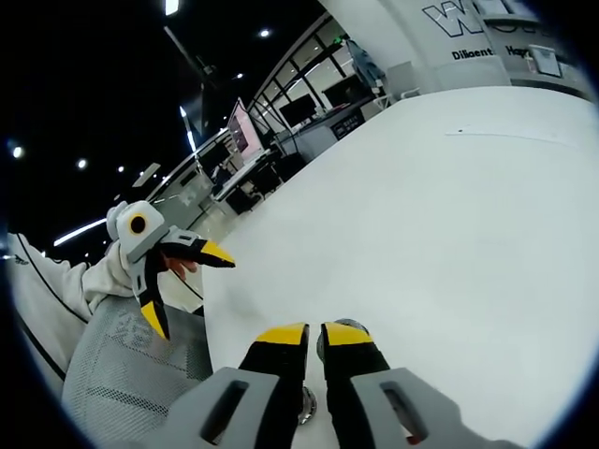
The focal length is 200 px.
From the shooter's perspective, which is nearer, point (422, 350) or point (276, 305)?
point (422, 350)

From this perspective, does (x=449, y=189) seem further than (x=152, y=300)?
Yes

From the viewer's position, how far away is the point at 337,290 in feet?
0.643

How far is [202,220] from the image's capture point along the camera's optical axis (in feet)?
15.680

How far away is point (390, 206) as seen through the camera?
0.816 ft

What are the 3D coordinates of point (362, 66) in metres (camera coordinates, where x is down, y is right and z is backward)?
(-1.869, 0.607, -1.641)

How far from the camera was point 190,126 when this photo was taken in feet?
11.605

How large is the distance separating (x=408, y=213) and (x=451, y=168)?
112 mm

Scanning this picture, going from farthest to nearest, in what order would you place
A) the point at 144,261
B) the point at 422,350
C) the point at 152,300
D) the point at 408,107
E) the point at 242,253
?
the point at 408,107 > the point at 242,253 > the point at 144,261 > the point at 152,300 > the point at 422,350

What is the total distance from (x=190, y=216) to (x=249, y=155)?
502.5cm

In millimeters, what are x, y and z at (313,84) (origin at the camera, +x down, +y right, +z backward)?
(-3099, 71, -3411)

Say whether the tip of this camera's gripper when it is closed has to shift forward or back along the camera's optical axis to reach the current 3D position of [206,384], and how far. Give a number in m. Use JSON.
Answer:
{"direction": "back", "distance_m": 0.085}

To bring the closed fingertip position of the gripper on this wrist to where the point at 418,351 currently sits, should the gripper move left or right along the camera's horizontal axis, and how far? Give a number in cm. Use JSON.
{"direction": "right", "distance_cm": 7.4}

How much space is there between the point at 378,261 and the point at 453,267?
0.079 meters

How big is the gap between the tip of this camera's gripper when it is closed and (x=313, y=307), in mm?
74

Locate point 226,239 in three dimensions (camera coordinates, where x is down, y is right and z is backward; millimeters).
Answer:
(31, -243, -545)

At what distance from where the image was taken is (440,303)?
0.122 m

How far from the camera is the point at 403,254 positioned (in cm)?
18.1

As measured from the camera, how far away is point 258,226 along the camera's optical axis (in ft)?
1.547

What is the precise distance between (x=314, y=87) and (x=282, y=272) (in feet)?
14.535

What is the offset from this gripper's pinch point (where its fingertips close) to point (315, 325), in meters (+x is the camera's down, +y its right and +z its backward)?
(0.032, 0.002, -0.051)

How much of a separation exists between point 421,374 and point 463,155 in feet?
1.001

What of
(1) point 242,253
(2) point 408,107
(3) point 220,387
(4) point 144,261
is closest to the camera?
(3) point 220,387

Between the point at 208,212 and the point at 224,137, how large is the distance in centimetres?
217.3

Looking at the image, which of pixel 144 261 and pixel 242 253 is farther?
pixel 242 253

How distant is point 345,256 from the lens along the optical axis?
0.749 feet

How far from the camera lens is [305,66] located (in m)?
3.094
